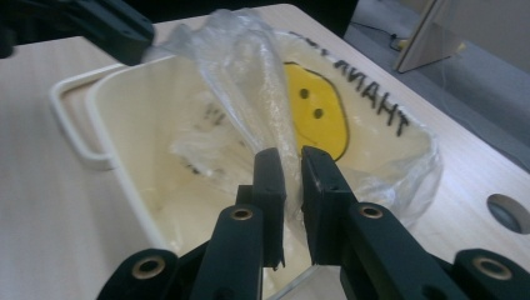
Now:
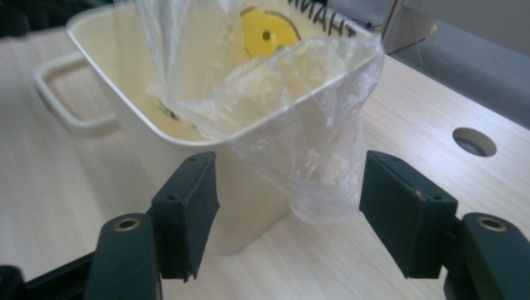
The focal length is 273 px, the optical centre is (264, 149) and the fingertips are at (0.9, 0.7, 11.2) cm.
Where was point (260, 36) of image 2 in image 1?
[297, 92]
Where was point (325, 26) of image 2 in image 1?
[375, 104]
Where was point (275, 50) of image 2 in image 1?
[313, 113]
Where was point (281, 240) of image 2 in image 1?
out of view
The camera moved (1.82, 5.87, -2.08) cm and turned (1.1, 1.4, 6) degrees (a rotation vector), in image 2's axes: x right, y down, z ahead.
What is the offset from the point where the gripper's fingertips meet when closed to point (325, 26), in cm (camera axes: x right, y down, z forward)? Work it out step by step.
Match in image 1: (375, 104)
Lens distortion: small
Corrected for the turn = (375, 104) rotated by (-1.1, -1.4, -6) degrees = (362, 99)
Shift in y = 99 - 26 = 73 px
Pixels from centre = 99 - 149 = -50 px
Depth = (focal length × move down - pixels from centre × move ahead) / shift = (273 × 5.87 - (-50) × (-2.08)) / 73 = (1602.51 - 104) / 73 = 1498.51 / 73 = 20.5 cm
Right of the camera = (x - centre x) × depth / focal length = (325 - 264) × 20.5 / 273 = 4.6 cm
Down from the camera = (y - centre y) × depth / focal length = (26 - 149) × 20.5 / 273 = -9.2 cm
From the fingertips = (right, down, depth) - fingertips = (4.6, -9.2, 20.5) - (0.9, 0.7, 11.2) = (3.7, -9.9, 9.3) cm
Between the fingers? no
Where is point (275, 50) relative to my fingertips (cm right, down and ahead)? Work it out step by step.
Match in image 1: (313, 113)
Lens distortion: small
Corrected for the turn = (313, 113) rotated by (-1.1, -1.4, -6) degrees = (302, 114)
Shift in y = 114 - 50 = 64 px
Pixels from centre = 114 - 149 = -35 px
Depth = (focal length × move down - pixels from centre × move ahead) / shift = (273 × 5.87 - (-35) × (-2.08)) / 64 = (1602.51 - 72.8) / 64 = 1529.71 / 64 = 23.9 cm
Right of the camera = (x - centre x) × depth / focal length = (275 - 264) × 23.9 / 273 = 1.0 cm
Down from the camera = (y - centre y) × depth / focal length = (50 - 149) × 23.9 / 273 = -8.7 cm
From the fingertips = (right, down, depth) - fingertips = (1.0, -8.7, 23.9) - (0.9, 0.7, 11.2) = (0.1, -9.4, 12.7) cm
Between the fingers? no
